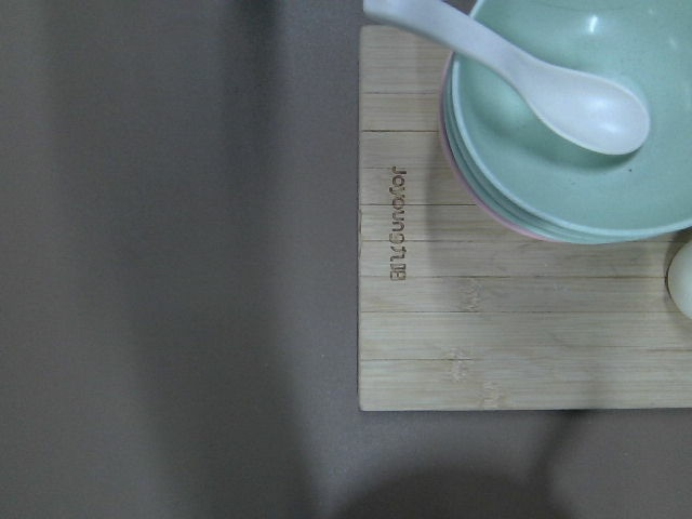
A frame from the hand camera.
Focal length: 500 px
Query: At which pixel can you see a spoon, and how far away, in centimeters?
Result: (563,97), 24.5 centimetres
